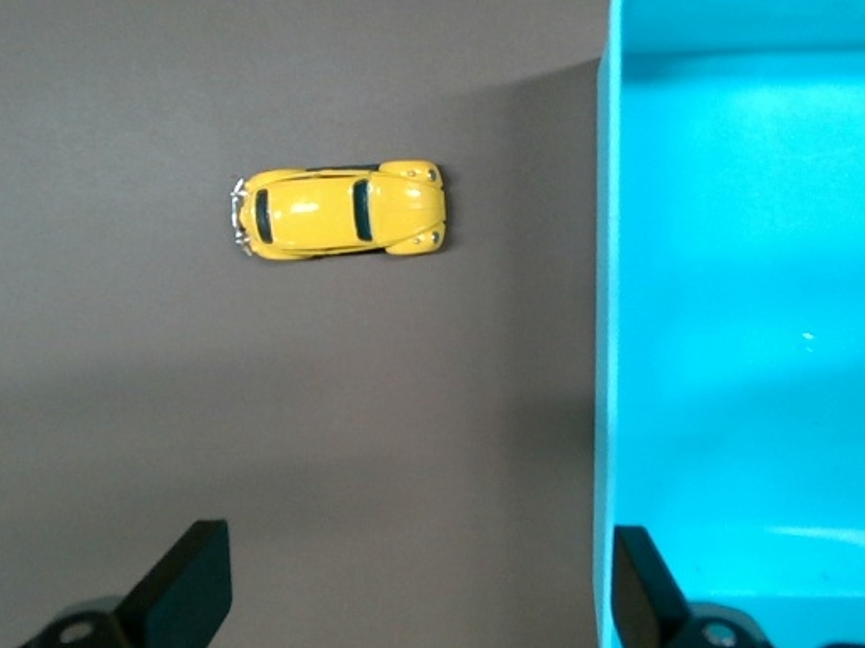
[request] How far is it from the fingertips to the car? Roughly is fine.
[reply] 19 cm
[request] Should you shift left or right to be lined up with the empty bin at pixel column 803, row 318?
[reply] Right
[request] If we only count the gripper's forward direction, how far is the empty bin from the fingertips? Roughly is fine.
[reply] 18 cm
[request] To aim at the empty bin, must I shift up or down in what my camera sees?
[reply] Up
